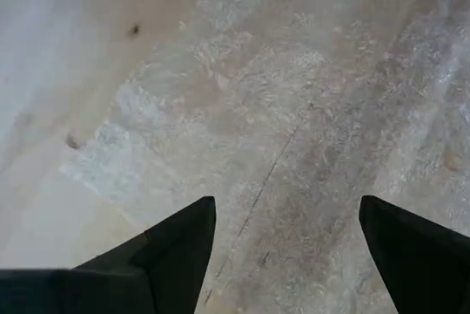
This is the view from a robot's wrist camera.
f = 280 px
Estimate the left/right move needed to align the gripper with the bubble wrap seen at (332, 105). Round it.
right by 4 centimeters
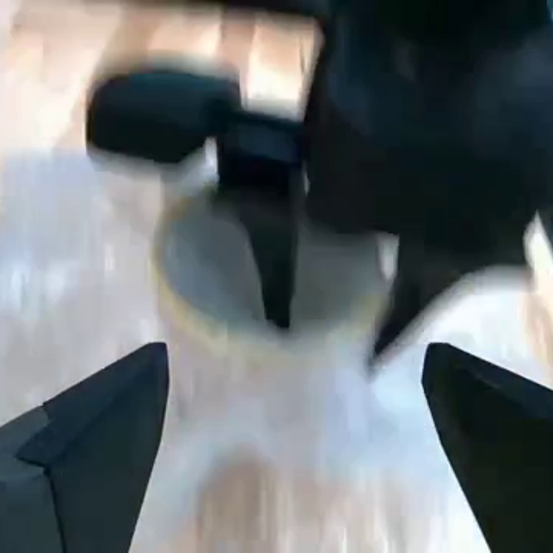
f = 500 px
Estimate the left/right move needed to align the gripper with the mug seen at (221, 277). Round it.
left by 3 centimeters
